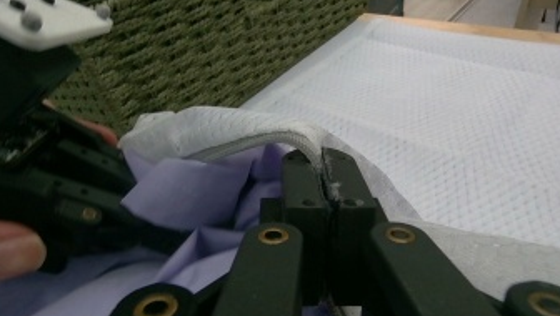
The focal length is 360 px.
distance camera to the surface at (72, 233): 15.3 cm
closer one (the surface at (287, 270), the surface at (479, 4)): the surface at (287, 270)
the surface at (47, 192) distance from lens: 14.2 cm
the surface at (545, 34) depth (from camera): 39.6 cm
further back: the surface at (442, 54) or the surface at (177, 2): the surface at (442, 54)
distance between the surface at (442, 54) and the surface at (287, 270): 36.4 cm
